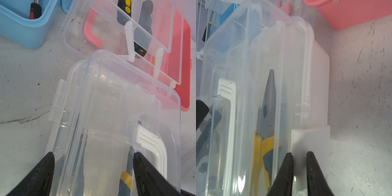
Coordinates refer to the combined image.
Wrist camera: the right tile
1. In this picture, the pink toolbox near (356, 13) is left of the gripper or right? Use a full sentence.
With the gripper as reference, the pink toolbox near (356, 13) sits to the right.
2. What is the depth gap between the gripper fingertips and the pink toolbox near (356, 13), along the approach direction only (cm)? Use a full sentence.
Only counting the approach direction, the pink toolbox near (356, 13) is forward of the fingertip plane by 9.7 cm.
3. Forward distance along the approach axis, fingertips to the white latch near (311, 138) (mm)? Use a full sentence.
Along where the gripper points, the separation between its tips and the white latch near (311, 138) is 8 mm.
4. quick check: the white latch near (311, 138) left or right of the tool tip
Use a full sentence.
The white latch near (311, 138) lies to the gripper's right.
